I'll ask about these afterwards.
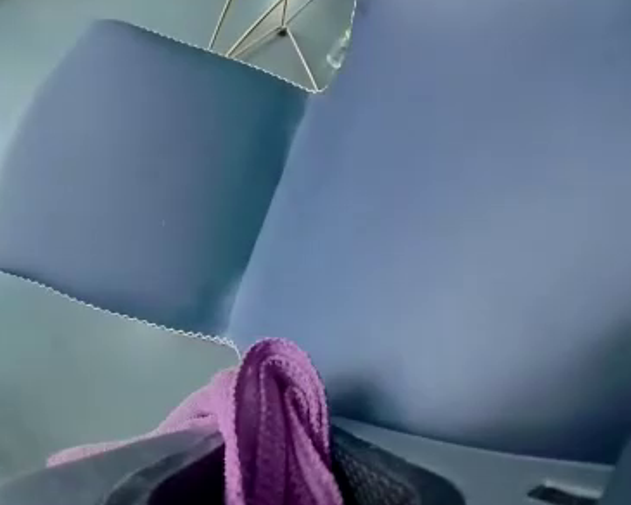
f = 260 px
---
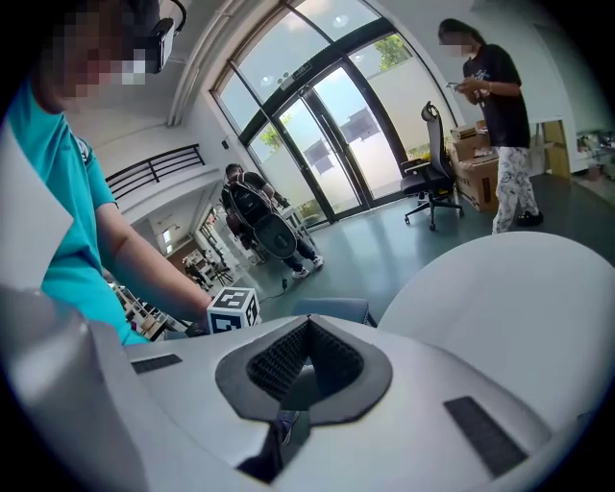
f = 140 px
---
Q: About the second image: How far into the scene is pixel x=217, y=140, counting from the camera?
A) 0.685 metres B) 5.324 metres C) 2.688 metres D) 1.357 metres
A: C) 2.688 metres
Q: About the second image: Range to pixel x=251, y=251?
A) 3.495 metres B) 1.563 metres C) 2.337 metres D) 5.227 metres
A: A) 3.495 metres
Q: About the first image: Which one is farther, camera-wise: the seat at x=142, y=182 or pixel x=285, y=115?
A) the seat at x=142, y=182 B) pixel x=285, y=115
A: B) pixel x=285, y=115
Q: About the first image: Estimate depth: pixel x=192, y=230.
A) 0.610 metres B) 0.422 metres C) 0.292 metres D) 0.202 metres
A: C) 0.292 metres
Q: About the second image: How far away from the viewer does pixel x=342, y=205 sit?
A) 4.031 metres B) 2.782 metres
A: B) 2.782 metres
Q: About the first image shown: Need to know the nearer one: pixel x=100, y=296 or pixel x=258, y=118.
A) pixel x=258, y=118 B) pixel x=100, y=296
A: B) pixel x=100, y=296
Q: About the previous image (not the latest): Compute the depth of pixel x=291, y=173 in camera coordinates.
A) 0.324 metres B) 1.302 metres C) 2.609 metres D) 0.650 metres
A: A) 0.324 metres
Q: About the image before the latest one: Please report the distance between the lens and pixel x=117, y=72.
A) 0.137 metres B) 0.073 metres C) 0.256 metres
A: C) 0.256 metres
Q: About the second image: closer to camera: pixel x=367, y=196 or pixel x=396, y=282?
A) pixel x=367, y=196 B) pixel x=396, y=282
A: B) pixel x=396, y=282
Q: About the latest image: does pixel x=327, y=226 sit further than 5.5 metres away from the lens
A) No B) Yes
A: A) No
